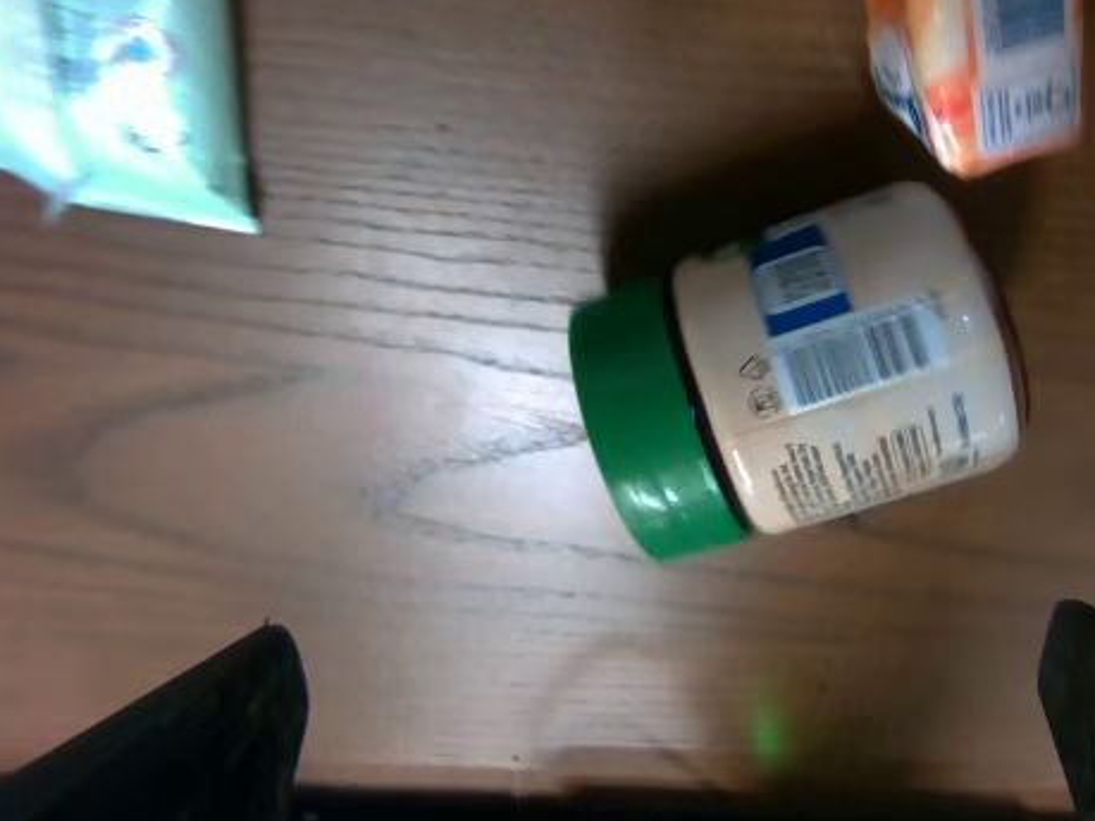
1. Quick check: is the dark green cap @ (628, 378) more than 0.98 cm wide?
Yes.
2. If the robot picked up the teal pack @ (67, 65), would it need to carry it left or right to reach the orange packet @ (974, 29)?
Right.
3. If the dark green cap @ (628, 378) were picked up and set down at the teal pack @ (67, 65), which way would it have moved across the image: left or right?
Left.
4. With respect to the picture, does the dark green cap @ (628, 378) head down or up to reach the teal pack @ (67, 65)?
Up.
